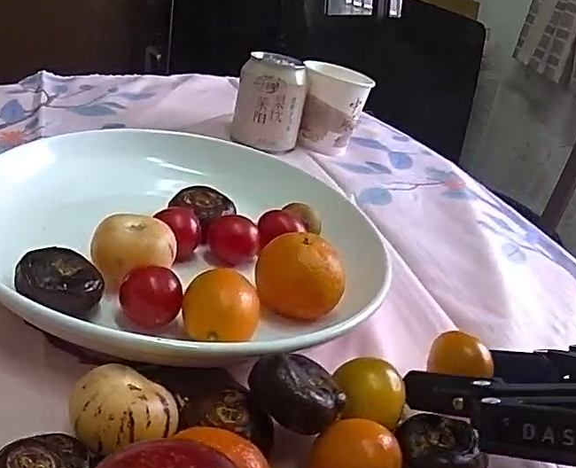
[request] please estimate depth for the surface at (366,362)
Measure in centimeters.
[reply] Somewhere near 23.6 centimeters.
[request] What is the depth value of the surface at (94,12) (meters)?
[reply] Estimated at 1.091 meters.
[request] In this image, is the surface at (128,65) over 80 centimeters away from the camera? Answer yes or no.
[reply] Yes.
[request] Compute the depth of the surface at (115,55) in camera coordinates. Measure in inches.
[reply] The depth is 45.5 inches.
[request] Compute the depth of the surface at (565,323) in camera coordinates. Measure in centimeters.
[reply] Looks like 38.7 centimeters.
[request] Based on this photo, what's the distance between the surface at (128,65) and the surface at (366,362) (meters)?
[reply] Straight line: 1.113 meters.
